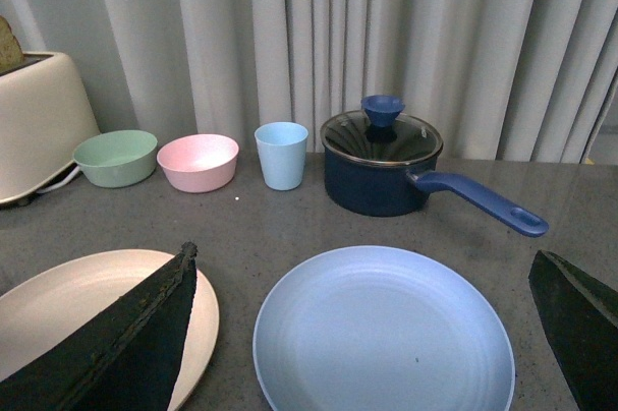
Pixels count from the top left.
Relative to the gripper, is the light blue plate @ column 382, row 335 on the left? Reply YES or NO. NO
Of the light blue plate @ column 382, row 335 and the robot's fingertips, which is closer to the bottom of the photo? the light blue plate @ column 382, row 335
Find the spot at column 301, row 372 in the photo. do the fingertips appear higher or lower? higher
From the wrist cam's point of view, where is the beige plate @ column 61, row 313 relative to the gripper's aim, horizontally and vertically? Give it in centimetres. 26.6 centimetres left, 24.6 centimetres down
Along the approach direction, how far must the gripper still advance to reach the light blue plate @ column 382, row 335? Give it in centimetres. 17.8 centimetres
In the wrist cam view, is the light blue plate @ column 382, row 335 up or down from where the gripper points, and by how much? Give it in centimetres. 25.6 centimetres down
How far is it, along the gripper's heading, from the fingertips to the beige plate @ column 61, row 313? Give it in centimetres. 19.2 centimetres
